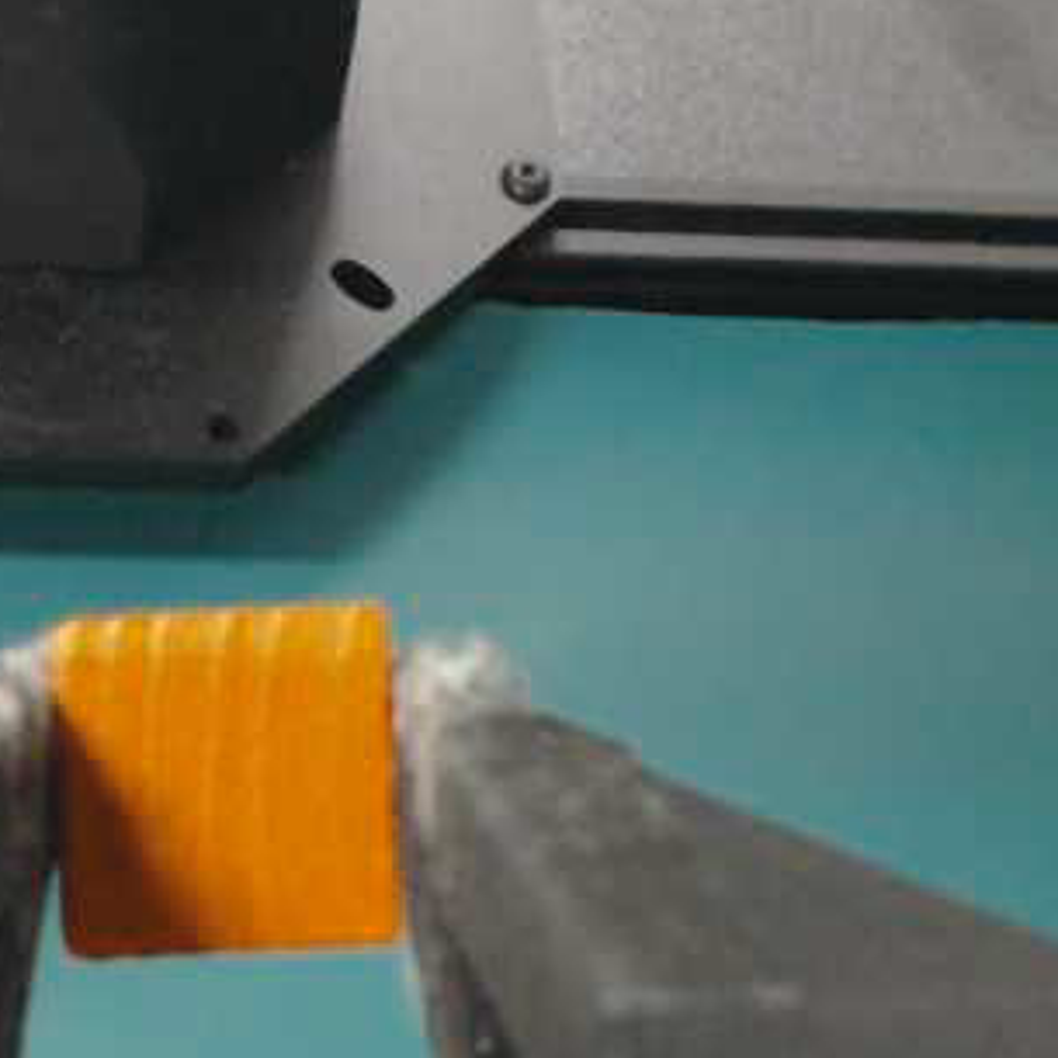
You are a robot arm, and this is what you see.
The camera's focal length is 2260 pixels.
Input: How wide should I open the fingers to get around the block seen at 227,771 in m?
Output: Around 0.021 m across.
